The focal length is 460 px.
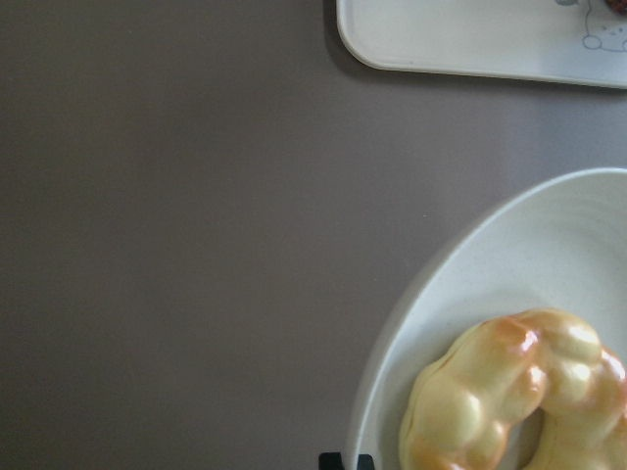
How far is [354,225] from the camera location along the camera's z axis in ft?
1.047

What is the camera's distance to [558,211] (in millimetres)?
171

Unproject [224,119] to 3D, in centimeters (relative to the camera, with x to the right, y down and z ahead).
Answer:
(-5.9, -7.8, 30.3)

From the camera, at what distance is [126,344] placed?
10.99 inches

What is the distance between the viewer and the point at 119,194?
0.933ft

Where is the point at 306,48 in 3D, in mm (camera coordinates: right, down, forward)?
(-5, -133, 320)

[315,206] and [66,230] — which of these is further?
[315,206]

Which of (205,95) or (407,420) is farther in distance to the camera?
(205,95)

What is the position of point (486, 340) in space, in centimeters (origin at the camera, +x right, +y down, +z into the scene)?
(5.7, 3.4, 15.1)

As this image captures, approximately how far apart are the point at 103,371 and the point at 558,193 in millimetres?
261

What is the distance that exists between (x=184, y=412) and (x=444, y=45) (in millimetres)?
316

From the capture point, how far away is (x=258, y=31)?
31.3 cm

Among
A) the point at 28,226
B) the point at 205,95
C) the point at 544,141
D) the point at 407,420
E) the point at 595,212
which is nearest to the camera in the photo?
the point at 407,420

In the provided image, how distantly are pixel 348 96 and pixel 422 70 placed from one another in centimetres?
6.0

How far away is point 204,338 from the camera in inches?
11.42

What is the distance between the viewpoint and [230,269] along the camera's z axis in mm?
297

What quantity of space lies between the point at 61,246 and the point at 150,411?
114mm

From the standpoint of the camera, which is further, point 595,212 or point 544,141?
point 544,141

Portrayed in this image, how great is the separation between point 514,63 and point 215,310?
294mm

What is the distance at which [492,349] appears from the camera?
0.150 m

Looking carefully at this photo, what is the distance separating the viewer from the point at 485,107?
1.153 feet

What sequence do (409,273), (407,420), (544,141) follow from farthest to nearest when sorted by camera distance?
(544,141)
(409,273)
(407,420)

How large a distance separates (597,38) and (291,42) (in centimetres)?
26.0
